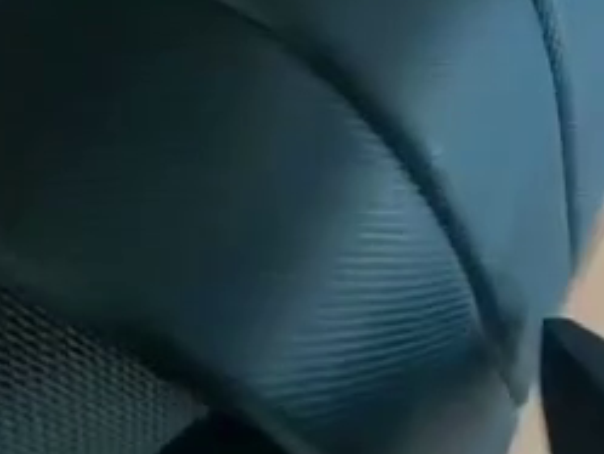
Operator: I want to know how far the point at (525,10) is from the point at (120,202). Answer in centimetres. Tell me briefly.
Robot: I get 5.8 centimetres.
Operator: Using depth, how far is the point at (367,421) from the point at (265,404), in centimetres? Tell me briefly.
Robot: Just about 1.8 centimetres.
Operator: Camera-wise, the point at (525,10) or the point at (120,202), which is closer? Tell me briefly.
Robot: Pretty sure it's the point at (120,202).
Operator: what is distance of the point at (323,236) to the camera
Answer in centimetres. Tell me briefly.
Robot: 8.2 centimetres from the camera.
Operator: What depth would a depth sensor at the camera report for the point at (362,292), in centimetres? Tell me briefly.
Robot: Depth: 8.5 centimetres.
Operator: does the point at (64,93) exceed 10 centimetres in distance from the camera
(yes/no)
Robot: No
